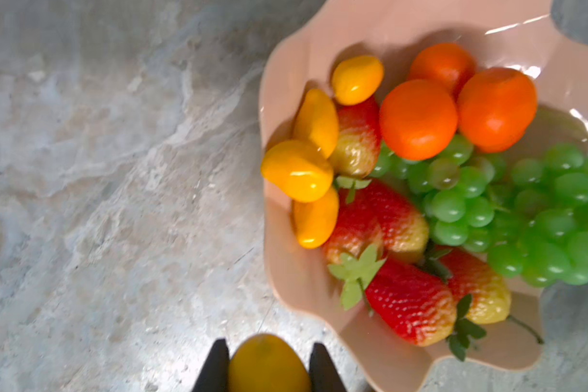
Input: Scanning the photo from the right edge inward, does the tangerine at pixel column 417, row 109 show up earlier than the longer yellow fruit at pixel column 295, row 167?
Output: yes
Input: To carry the tangerine at pixel column 417, row 109 over to the longer yellow fruit at pixel column 295, row 167, should the arm head toward the left side of the frame?
Output: yes
